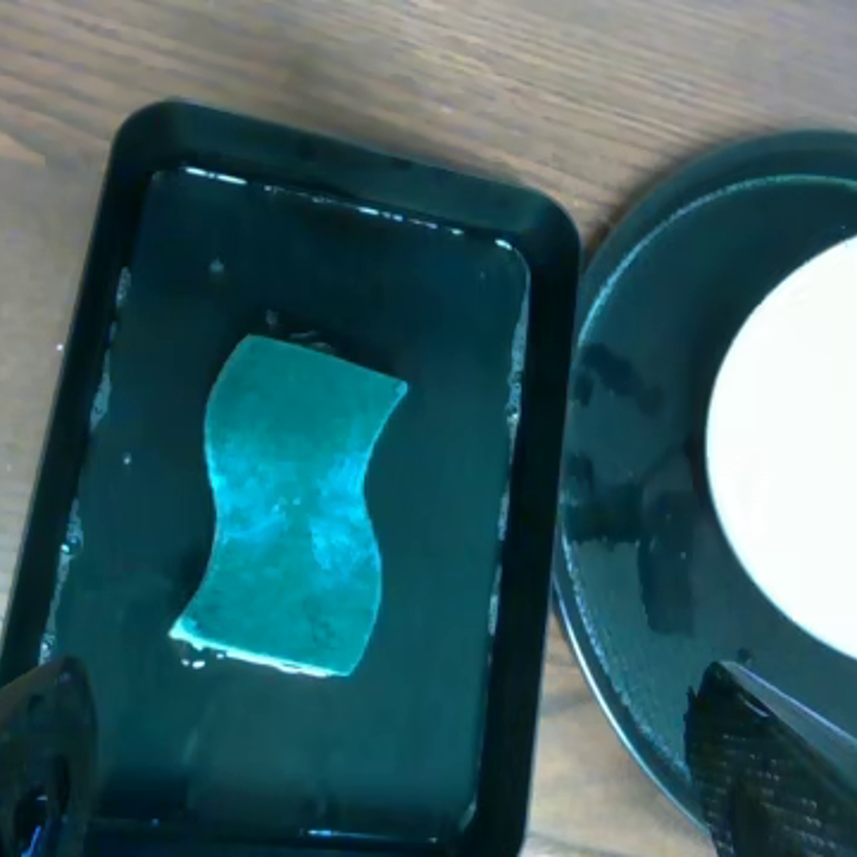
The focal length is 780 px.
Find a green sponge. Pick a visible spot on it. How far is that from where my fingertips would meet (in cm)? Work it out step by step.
Where the fingertips would meet: pixel (384, 702), depth: about 9.5 cm
Green sponge: pixel (279, 610), depth: about 27.7 cm
Ahead = object depth - fingertip depth = 27.7 - 9.5 = 18.2 cm
Right of the fingertips: about -3.9 cm
Down from the fingertips: about 3.1 cm
Total distance = sqrt(ahead^2 + right^2 + down^2) = sqrt(18.2^2 + (-3.9)^2 + 3.1^2) = 18.9 cm
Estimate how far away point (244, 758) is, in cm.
29.1
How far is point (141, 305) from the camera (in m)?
0.307
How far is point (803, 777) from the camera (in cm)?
7.0
